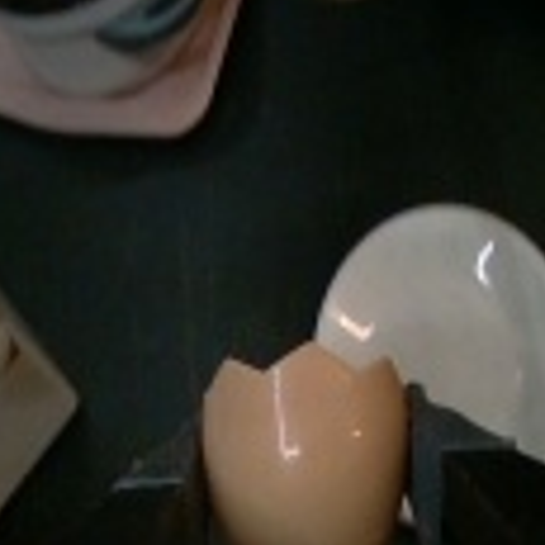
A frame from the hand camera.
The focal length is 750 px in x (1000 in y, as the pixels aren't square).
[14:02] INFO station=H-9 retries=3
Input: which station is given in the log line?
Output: station H-9
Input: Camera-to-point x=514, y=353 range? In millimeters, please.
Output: around 281 mm
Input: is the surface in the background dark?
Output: yes, the surface in the background is very dark.
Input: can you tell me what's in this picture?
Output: a gripper is holding a brown, jagged-topped object like a broken eggshell over a dark surface, with a shiny white dish to the right, part of a pinkish item at the top left and a pale corner at the left edge.
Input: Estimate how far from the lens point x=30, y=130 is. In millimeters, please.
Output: around 370 mm
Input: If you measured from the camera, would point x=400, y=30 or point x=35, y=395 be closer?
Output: point x=35, y=395
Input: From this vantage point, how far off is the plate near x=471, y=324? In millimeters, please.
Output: around 288 mm
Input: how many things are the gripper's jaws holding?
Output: the jaws are holding one thing.
